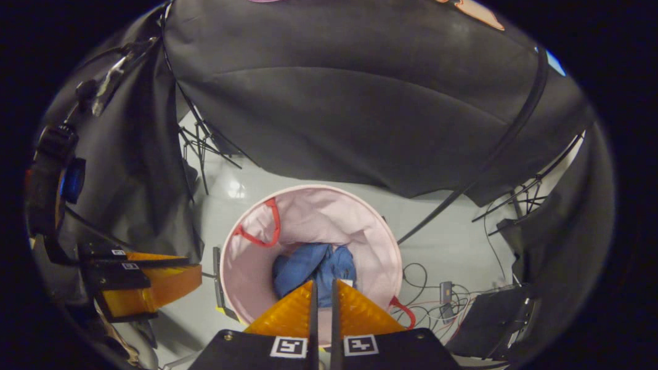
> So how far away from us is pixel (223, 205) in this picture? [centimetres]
Approx. 81 centimetres
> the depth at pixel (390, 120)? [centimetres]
Approx. 53 centimetres
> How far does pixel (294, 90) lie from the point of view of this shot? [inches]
Approx. 20 inches
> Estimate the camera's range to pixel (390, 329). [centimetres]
Approx. 7 centimetres
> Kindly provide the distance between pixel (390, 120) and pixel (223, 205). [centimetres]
Approx. 79 centimetres
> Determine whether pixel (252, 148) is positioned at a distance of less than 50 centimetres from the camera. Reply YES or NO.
NO
